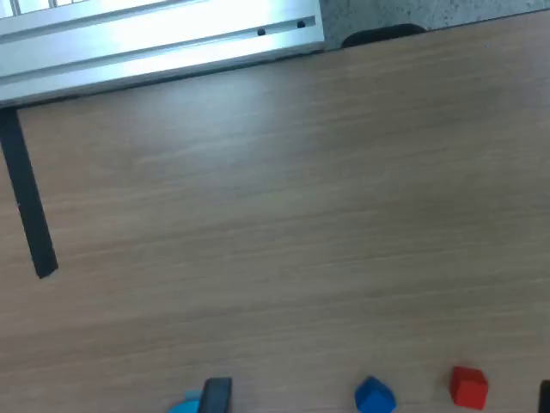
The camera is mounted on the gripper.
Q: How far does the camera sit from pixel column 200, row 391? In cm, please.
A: 51
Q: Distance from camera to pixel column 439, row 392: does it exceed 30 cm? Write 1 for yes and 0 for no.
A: 1
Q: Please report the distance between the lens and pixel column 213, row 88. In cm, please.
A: 45
